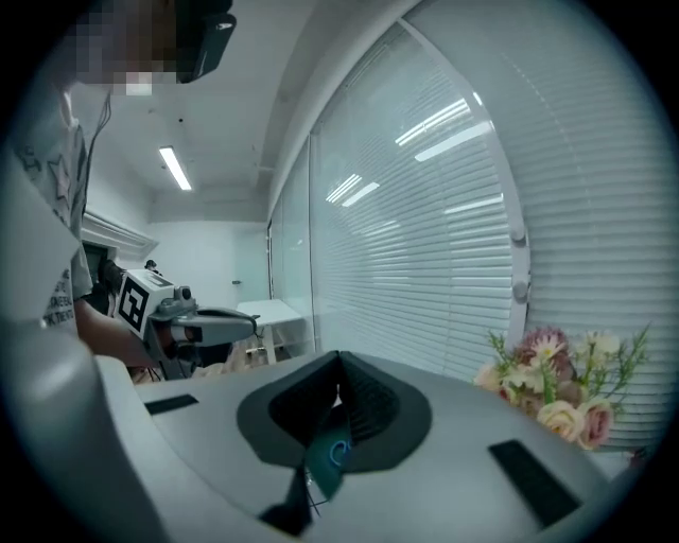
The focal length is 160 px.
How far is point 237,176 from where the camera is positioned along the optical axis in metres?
2.967

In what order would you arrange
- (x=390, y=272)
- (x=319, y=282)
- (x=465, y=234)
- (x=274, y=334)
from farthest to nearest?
(x=274, y=334), (x=319, y=282), (x=390, y=272), (x=465, y=234)

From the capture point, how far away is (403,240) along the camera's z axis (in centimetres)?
49.1

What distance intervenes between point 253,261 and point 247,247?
35.9cm

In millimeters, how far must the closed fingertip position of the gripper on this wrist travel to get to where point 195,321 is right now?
168

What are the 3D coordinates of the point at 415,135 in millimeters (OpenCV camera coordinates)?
(239, -443, 398)

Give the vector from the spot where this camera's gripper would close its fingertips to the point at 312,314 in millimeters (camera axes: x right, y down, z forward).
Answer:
(-215, 273, 1076)

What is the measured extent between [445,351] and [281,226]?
2233mm

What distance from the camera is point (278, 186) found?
233.3cm

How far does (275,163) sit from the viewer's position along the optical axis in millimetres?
2807

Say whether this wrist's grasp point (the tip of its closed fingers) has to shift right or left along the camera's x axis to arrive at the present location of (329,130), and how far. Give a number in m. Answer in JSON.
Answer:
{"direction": "left", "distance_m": 0.076}

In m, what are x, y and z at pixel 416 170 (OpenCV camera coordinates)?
(0.231, -0.314, 0.420)

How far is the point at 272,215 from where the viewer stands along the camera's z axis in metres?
3.033

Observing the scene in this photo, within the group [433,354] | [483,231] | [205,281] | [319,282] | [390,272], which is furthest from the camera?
[205,281]

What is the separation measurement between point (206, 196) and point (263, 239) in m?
1.874

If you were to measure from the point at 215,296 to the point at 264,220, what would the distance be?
7.145 ft

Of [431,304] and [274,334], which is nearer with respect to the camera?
[431,304]

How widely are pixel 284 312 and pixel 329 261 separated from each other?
91.8 centimetres

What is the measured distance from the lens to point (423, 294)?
43.7 centimetres

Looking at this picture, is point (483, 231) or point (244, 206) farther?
point (244, 206)

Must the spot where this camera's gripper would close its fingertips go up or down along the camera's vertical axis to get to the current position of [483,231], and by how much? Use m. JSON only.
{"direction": "up", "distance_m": 0.145}

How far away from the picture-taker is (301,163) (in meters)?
1.333

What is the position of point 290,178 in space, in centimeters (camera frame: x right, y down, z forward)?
(-62.0, -112.0, 172.2)

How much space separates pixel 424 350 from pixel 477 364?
16.0cm

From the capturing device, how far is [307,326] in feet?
4.261

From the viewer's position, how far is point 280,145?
2411 mm
